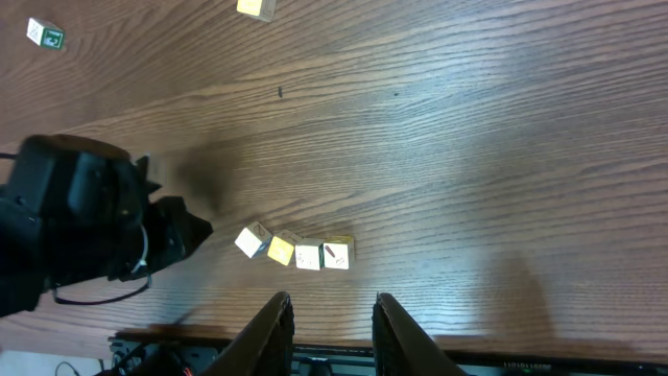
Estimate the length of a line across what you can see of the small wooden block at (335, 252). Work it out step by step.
Physical size ≈ 3.6 cm
Edge pixels: (323, 252), (353, 252)
Size in the image = 353 - 323 = 30 px
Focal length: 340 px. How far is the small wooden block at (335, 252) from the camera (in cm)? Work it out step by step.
Distance from the camera = focal length * physical size / size in the image = 340 * 3.6 / 30 = 40.8 cm
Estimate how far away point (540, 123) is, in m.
0.33
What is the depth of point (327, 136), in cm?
40.5
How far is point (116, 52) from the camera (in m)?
0.49
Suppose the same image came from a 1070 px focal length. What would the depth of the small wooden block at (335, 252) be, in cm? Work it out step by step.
Distance from the camera = focal length * physical size / size in the image = 1070 * 3.6 / 30 = 128.4 cm
